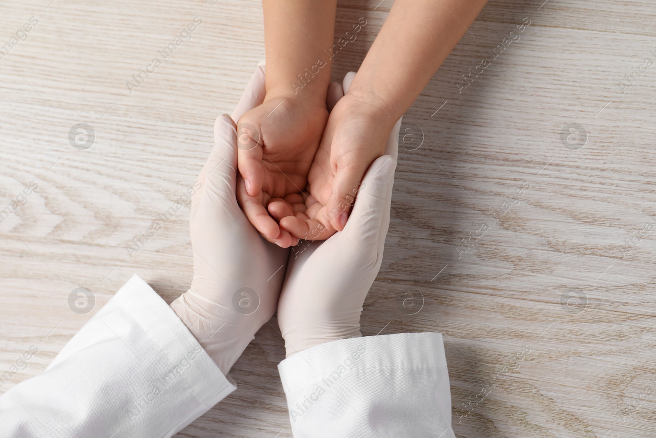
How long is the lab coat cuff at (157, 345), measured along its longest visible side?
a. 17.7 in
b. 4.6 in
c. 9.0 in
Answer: b. 4.6 in
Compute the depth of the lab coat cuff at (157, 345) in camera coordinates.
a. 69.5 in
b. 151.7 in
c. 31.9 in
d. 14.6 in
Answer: d. 14.6 in
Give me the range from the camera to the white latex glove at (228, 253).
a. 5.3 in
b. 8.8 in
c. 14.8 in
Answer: c. 14.8 in
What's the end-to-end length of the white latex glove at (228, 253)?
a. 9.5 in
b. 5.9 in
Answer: a. 9.5 in
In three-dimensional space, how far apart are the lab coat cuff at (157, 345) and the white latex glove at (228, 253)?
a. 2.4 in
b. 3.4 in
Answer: b. 3.4 in
